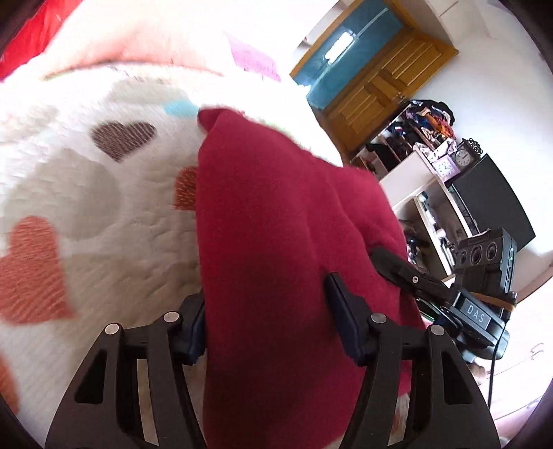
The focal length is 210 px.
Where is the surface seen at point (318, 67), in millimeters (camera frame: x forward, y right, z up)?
(2250, 609, 2146)

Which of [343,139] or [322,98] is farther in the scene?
[322,98]

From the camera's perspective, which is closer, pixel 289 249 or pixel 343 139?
pixel 289 249

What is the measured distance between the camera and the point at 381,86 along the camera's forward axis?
1.945 meters

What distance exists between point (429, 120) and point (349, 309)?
82.17 inches

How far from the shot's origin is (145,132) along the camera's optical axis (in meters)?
0.190

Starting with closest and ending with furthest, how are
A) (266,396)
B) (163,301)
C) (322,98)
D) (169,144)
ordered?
(266,396), (163,301), (169,144), (322,98)

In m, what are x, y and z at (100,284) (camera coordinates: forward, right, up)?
(0.104, -0.117, -0.040)

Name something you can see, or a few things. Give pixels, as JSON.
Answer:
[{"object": "quilt", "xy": [86, 207]}]

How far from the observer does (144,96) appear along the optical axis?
213 mm

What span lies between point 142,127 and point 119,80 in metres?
0.133

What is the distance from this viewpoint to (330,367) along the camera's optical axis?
9.4 centimetres

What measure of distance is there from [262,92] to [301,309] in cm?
49.3

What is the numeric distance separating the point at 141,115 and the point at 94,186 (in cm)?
12.0

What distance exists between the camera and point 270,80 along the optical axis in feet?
1.658

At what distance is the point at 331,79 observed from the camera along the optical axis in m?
2.429

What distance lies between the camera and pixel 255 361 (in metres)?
0.082

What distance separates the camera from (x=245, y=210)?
11.0 cm
